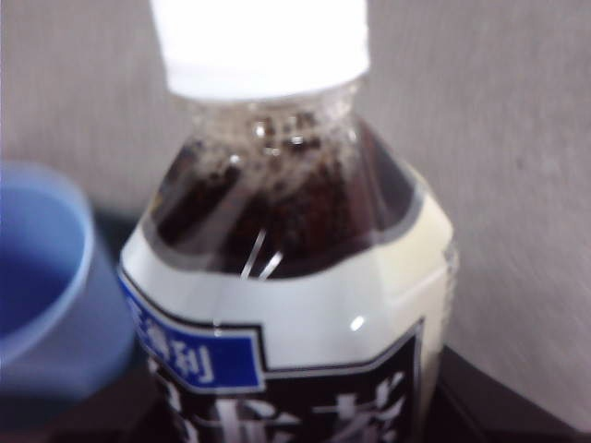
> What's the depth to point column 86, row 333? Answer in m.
About 0.167m
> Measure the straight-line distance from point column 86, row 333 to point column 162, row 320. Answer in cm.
About 12.0cm
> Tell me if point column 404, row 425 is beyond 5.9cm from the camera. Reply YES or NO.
YES
